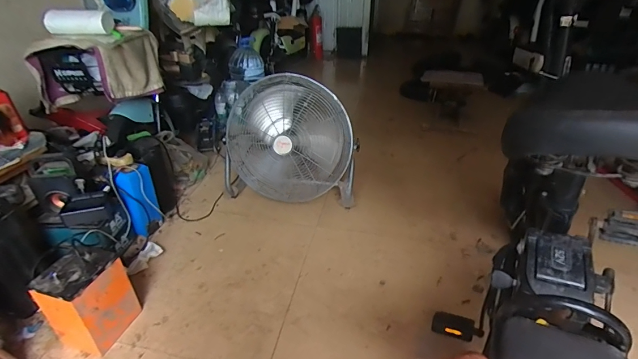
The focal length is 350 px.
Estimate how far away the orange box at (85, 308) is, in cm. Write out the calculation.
Opposite edges: (60, 257), (116, 341)
Actual size ~ 27.0 cm
Size in the image = sqrt((116 - 60)**2 + (341 - 257)**2) = 101 px
Depth = focal length * actual size / size in the image = 350 * 27.0 / 101 = 93.6 cm
